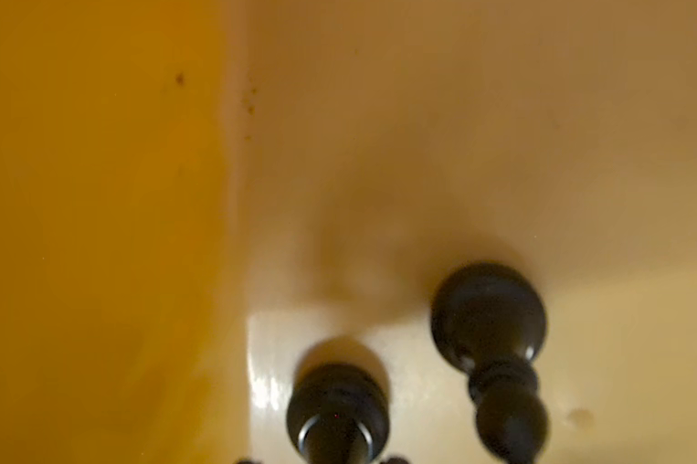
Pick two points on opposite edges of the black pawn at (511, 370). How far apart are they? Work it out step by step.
Physical size ≈ 3.0 cm
Edge pixels: (462, 267), (545, 443)
Size in pixels = √((545 - 462)² + (443 - 267)²) = 195 px
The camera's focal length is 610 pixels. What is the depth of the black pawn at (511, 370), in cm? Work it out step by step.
Depth = focal length × physical size / size in pixels = 610 × 3.0 / 195 = 9.4 cm
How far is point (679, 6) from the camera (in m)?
0.095
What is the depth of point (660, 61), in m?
0.098
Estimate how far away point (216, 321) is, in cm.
11.1
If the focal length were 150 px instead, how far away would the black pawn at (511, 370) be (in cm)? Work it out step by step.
Depth = focal length × physical size / size in pixels = 150 × 3.0 / 195 = 2.3 cm
